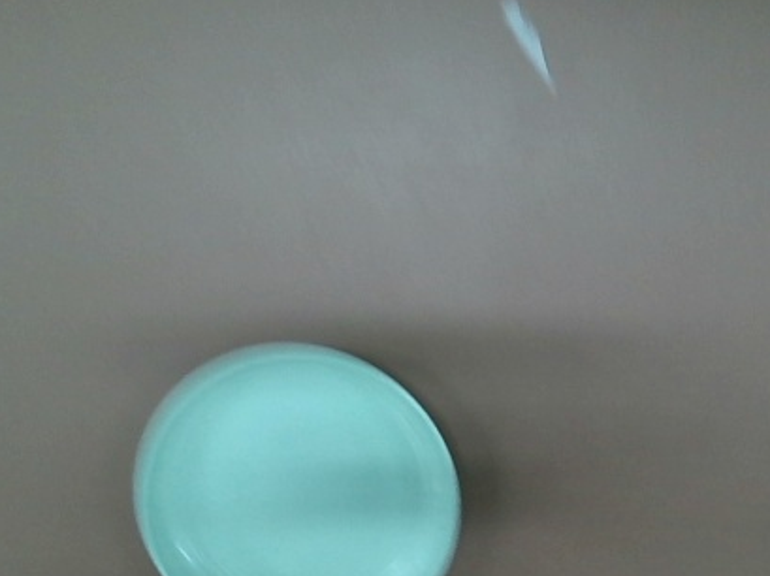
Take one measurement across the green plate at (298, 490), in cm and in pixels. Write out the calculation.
Real size ≈ 20.0 cm
Edge pixels: (136, 498), (460, 498)
Apparent size = 460 − 136 = 324 px
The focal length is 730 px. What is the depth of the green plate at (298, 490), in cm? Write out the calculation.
Depth = focal length × real size / apparent size = 730 × 20.0 / 324 = 45.1 cm
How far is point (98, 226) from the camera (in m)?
0.44
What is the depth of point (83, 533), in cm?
48.2
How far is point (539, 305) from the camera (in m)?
0.45
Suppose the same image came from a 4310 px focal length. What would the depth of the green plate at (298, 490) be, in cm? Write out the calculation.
Depth = focal length × real size / apparent size = 4310 × 20.0 / 324 = 266.0 cm
